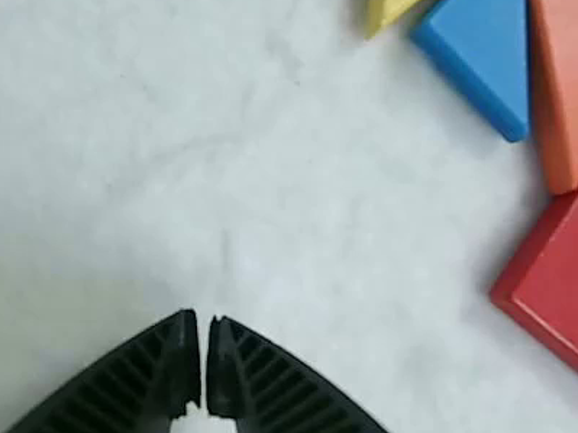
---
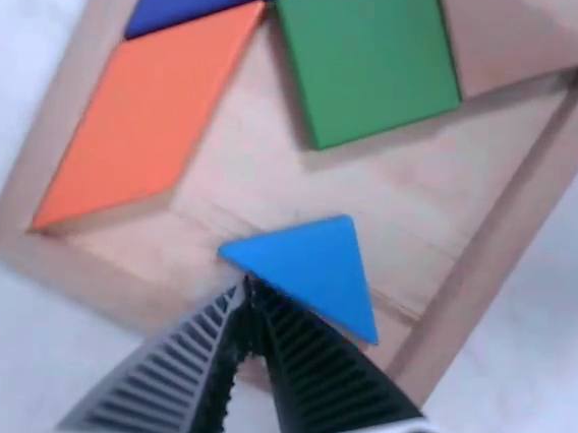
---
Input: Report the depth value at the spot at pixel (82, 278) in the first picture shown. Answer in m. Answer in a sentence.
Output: The camera is 0.127 m from the spot at pixel (82, 278) in the first picture shown.
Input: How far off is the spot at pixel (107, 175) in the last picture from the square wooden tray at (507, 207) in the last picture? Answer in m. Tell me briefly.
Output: Approximately 0.112 m.
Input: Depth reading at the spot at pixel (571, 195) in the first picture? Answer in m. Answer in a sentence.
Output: The camera is 0.150 m from the spot at pixel (571, 195) in the first picture.
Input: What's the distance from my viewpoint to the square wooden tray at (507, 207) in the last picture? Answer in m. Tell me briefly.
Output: 0.130 m, roughly.
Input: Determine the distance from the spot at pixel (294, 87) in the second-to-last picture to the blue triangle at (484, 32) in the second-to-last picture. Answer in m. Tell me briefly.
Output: Roughly 0.043 m.
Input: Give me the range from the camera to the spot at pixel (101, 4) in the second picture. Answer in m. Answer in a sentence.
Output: The depth is 0.121 m.
